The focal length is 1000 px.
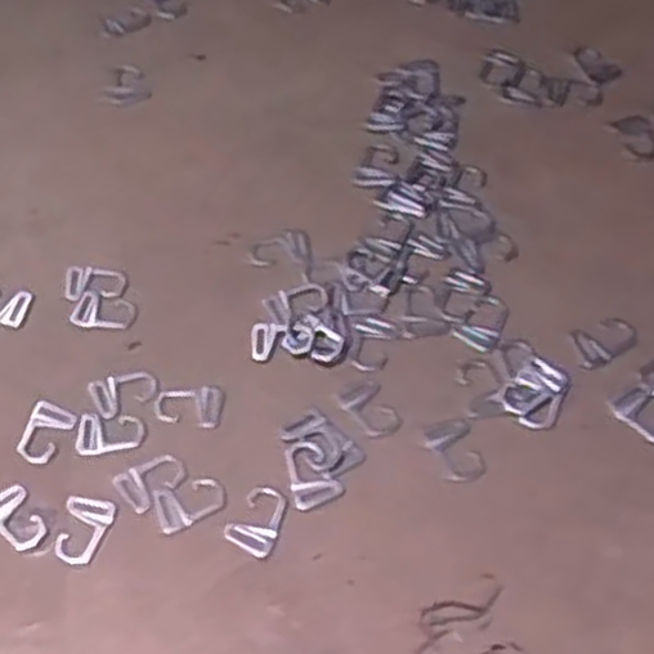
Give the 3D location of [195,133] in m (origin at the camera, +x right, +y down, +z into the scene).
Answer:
(-0.104, -0.152, 0.788)

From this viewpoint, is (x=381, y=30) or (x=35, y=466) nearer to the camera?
(x=35, y=466)

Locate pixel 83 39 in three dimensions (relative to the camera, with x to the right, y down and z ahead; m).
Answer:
(-0.210, -0.247, 0.857)

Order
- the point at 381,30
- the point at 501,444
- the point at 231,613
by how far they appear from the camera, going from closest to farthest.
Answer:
the point at 231,613
the point at 501,444
the point at 381,30

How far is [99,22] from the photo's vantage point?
86.7 centimetres

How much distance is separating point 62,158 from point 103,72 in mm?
107

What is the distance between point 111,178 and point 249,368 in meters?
0.202

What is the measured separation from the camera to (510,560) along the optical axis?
582 mm

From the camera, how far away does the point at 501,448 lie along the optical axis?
24.57 inches

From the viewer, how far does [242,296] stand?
69.5cm

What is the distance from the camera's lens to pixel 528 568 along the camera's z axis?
22.85 inches

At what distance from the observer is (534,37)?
2.814 ft

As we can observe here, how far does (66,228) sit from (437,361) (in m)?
0.286

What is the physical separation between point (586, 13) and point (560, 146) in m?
0.162

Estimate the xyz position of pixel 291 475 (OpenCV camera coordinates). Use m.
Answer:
(-0.022, 0.091, 0.608)

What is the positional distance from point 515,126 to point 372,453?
1.014 ft

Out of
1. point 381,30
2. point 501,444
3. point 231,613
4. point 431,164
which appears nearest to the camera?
point 231,613

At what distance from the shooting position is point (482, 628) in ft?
1.827

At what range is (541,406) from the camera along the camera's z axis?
2.102ft

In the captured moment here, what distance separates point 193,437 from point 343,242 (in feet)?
0.599

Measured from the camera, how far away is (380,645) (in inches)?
21.52

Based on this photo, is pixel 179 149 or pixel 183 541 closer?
pixel 183 541

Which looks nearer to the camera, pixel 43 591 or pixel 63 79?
pixel 43 591
